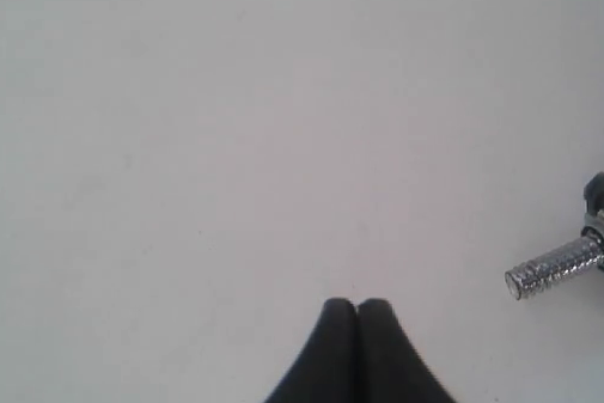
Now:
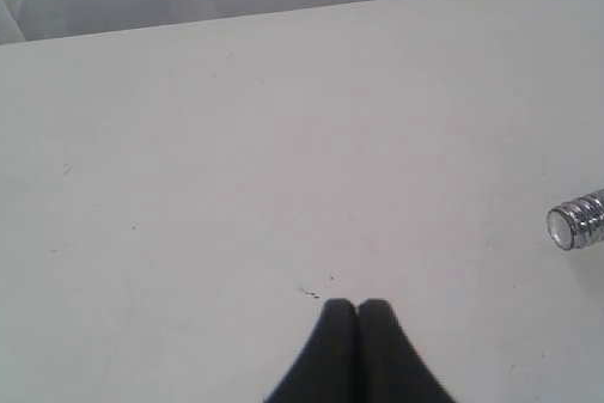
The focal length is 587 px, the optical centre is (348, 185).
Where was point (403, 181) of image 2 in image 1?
[404, 196]
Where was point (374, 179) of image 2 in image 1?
[382, 193]
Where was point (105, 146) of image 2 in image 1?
[159, 140]
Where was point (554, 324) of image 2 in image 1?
[502, 335]
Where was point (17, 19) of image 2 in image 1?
out of view
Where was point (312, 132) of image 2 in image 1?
[330, 133]
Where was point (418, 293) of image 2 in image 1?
[414, 306]
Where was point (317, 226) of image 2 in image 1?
[341, 240]
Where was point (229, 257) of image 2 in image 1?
[279, 268]
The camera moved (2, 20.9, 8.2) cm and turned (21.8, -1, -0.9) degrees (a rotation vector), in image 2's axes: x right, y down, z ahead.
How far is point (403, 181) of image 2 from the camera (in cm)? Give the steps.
In image 1: (404, 196)
Lens distortion: small
With the camera's turn undone = (404, 196) rotated by (-21.8, 1, 0.9) degrees = (418, 434)
Disparity in y = 434 - 181 = 253 px
Pixels from centre = 434 - 185 = 249 px
Depth = (focal length × move down - pixels from centre × move ahead) / disparity = (587 × 20.9 - 249 × 8.2) / 253 = (12268.3 - 2041.8) / 253 = 10226.5 / 253 = 40.4 cm
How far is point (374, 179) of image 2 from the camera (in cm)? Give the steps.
In image 1: (382, 193)
Lens distortion: small
With the camera's turn undone = (382, 193) rotated by (-21.8, 1, 0.9) degrees = (394, 430)
Disparity in y = 430 - 179 = 251 px
Pixels from centre = 430 - 185 = 245 px
Depth = (focal length × move down - pixels from centre × move ahead) / disparity = (587 × 20.9 - 245 × 8.2) / 251 = (12268.3 - 2009) / 251 = 10259.3 / 251 = 40.9 cm
